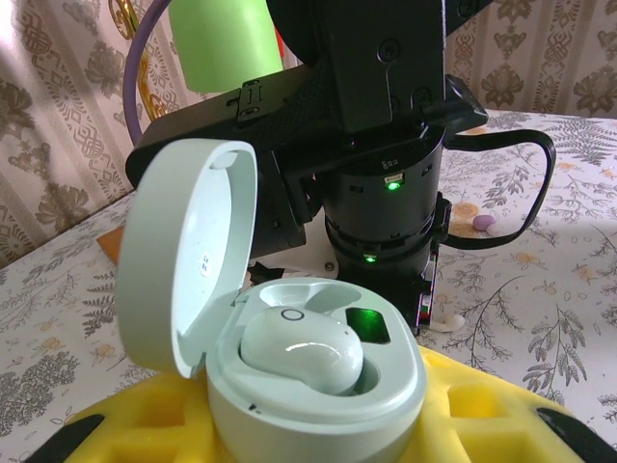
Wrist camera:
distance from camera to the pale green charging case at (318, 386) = 6 cm
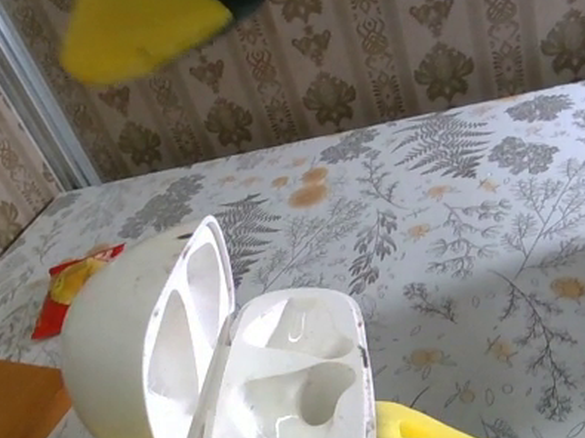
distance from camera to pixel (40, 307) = 57 cm
